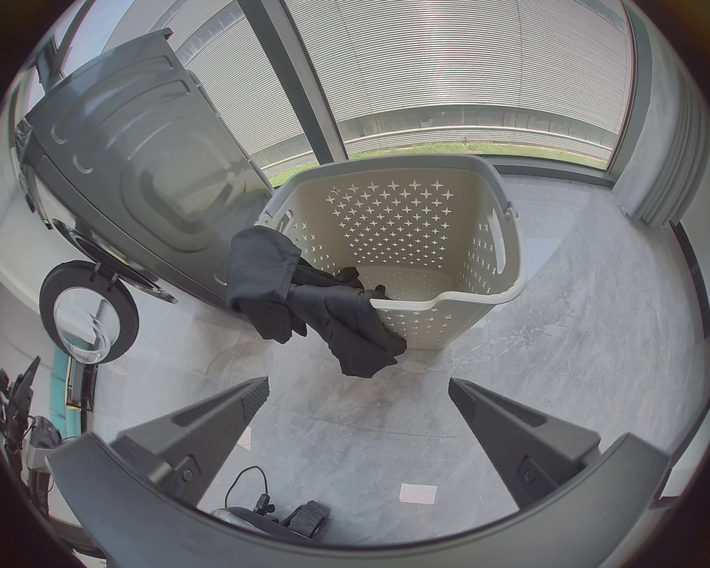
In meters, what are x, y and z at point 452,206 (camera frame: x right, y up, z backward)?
(0.179, 0.142, -0.322)

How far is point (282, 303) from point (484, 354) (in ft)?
1.525

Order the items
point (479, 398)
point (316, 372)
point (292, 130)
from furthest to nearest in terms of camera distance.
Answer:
point (292, 130) > point (316, 372) > point (479, 398)

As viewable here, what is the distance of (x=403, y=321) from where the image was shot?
25.0 cm

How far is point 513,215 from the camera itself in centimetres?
17.2

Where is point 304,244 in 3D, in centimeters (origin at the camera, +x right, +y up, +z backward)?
(-11.4, 8.9, -42.8)

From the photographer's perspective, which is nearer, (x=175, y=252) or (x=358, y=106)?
(x=175, y=252)

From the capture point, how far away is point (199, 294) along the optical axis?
34.5cm

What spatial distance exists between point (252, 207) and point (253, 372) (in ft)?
1.669

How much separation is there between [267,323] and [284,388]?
357 millimetres

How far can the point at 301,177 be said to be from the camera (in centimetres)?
35.0

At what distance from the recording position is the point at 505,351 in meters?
0.392

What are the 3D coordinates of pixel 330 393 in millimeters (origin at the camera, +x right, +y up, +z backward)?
(-63, -289, -470)

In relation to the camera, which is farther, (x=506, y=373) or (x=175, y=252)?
(x=506, y=373)

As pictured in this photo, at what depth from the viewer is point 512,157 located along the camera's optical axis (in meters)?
0.623

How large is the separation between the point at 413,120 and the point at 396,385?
912 mm

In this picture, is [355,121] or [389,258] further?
[355,121]

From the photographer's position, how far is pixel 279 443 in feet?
1.419

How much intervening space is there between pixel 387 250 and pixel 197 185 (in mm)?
485

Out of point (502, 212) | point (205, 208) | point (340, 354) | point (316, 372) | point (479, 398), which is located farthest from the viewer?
point (316, 372)

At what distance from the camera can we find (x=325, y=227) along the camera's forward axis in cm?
45.9

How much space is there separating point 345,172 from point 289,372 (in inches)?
21.22

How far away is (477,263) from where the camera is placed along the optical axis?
11.74 inches
